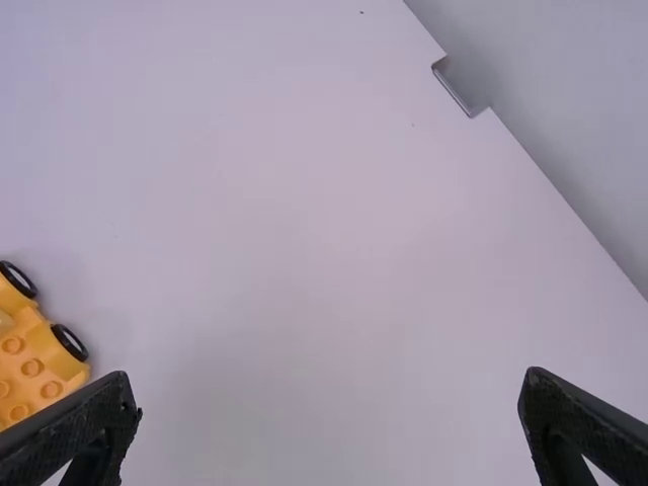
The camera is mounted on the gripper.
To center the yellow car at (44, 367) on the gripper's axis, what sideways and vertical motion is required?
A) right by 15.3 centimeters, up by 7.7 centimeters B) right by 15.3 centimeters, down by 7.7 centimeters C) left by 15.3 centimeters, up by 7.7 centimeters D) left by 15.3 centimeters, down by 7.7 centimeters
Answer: D
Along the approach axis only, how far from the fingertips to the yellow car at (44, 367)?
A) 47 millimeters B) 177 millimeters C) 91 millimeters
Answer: C
